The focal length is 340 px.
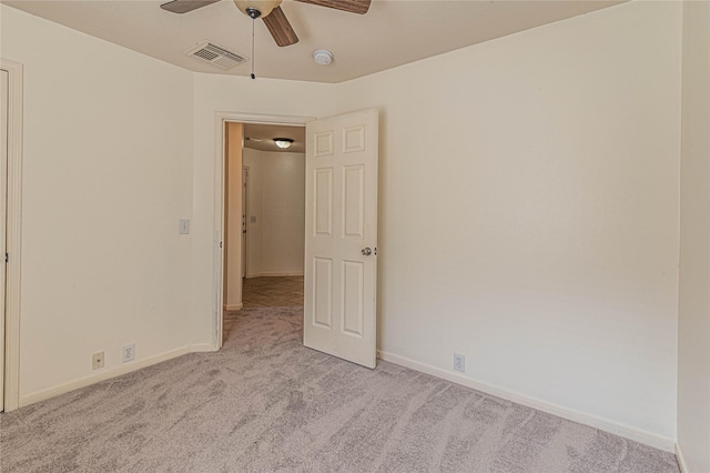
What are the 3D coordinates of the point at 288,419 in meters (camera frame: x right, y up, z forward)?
(-0.38, -1.05, 1.97)

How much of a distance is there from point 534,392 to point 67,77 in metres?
3.63

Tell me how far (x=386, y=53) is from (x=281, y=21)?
1011 mm

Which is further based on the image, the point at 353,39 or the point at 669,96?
the point at 353,39

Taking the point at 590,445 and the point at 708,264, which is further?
the point at 590,445

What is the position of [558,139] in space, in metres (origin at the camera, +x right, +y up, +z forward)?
(1.23, 0.59, 2.05)

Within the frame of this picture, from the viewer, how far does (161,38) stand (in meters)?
2.35

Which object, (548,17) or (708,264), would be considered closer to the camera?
(708,264)

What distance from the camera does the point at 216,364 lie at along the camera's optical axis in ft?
8.87

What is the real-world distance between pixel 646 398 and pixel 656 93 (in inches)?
63.5

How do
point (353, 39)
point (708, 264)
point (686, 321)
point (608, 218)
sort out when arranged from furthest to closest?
point (353, 39)
point (608, 218)
point (686, 321)
point (708, 264)

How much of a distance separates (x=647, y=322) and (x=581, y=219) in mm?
629

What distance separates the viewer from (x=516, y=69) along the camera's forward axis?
2.21 metres

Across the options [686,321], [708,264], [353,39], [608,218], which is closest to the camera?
[708,264]

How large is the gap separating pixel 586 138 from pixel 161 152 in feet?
9.85

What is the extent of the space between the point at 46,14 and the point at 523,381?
375cm

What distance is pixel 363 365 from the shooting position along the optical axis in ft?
8.94

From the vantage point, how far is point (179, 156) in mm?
2855

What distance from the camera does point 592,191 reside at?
195 centimetres

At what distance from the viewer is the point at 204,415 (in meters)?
1.99

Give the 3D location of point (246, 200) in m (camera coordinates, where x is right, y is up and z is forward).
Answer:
(-2.08, 0.69, 6.56)

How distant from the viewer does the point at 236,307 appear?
14.4 ft

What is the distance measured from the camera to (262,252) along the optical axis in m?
6.93
